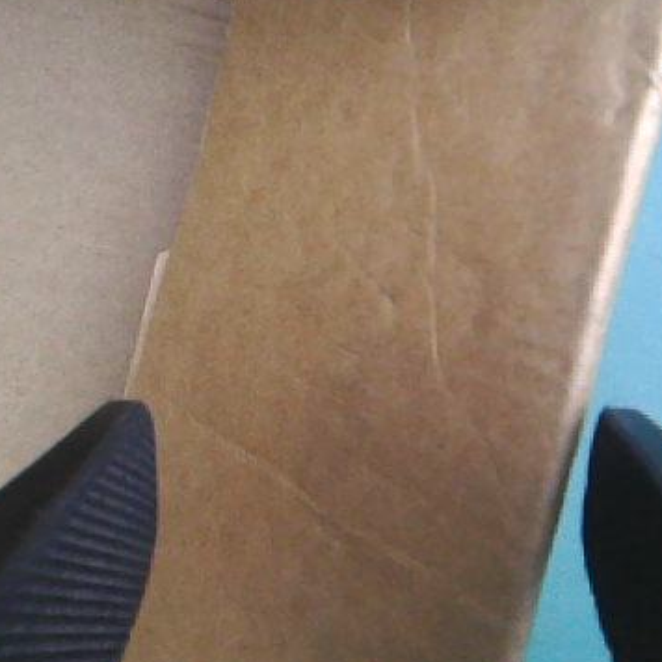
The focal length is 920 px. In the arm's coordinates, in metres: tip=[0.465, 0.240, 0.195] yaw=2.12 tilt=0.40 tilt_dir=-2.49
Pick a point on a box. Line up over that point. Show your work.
Box: pixel (0, 6)
Going straight down, the gripper lands at: (372, 455)
Offset right in the image: about -0.093 m
Offset up in the image: about 0.086 m
Image right, in the arm's axes = (cos(yaw), sin(yaw)) = (cos(2.12), sin(2.12)) = (-0.522, 0.853)
Image up, in the arm's axes = (-sin(yaw), cos(yaw)) = (-0.853, -0.522)
Move = offset right * image right + offset up * image up = -0.093 * (-0.522, 0.853) + 0.086 * (-0.853, -0.522) = (-0.025, -0.124) m
New position = tip + move = (0.465, 0.240) + (-0.025, -0.124) = (0.440, 0.116) m
Length of the move = sqrt((-0.025)^2 + (-0.124)^2) = 0.126 m
Already lined up (within 0.02 m)? 0.126 >= 0.02, so no
